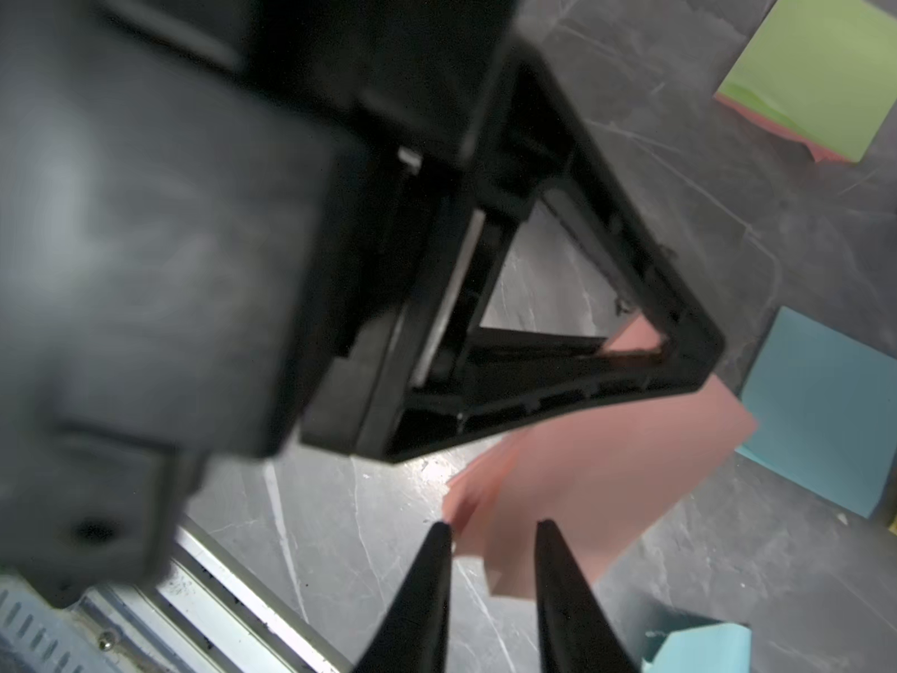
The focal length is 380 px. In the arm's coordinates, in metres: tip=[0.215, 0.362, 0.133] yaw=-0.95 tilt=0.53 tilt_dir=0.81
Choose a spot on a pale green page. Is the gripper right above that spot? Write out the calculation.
Pale green page: at (826, 66)
Where the gripper would land: (506, 435)
Gap right in the picture ≈ 0.164 m
Gap up in the picture ≈ 0.184 m
Picture right, in the arm's axes = (cos(yaw), sin(yaw)) = (cos(-0.95), sin(-0.95)) = (0.582, -0.813)
Picture up, in the arm's axes = (-sin(yaw), cos(yaw)) = (0.813, 0.582)
Move = gap right × picture right + gap up × picture up = 0.164 × (0.582, -0.813) + 0.184 × (0.813, 0.582) = (0.245, -0.026) m
New position = tip + move = (0.215, 0.362) + (0.245, -0.026) = (0.460, 0.336) m
Length of the move = √(0.245² + (-0.026)²) = 0.246 m
Lined up (within 0.02 m)? 0.246 ≥ 0.02, so no
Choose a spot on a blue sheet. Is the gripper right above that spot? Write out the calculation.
Blue sheet: at (830, 396)
Where the gripper would land: (506, 435)
Gap right in the picture ≈ 0.170 m
Gap up in the picture ≈ 0.025 m
Picture right, in the arm's axes = (cos(yaw), sin(yaw)) = (cos(-0.95), sin(-0.95)) = (0.582, -0.813)
Picture up, in the arm's axes = (-sin(yaw), cos(yaw)) = (0.813, 0.582)
Move = gap right × picture right + gap up × picture up = 0.170 × (0.582, -0.813) + 0.025 × (0.813, 0.582) = (0.119, -0.124) m
New position = tip + move = (0.215, 0.362) + (0.119, -0.124) = (0.334, 0.238) m
Length of the move = √(0.119² + (-0.124)²) = 0.172 m
Lined up (within 0.02 m)? 0.172 ≥ 0.02, so no
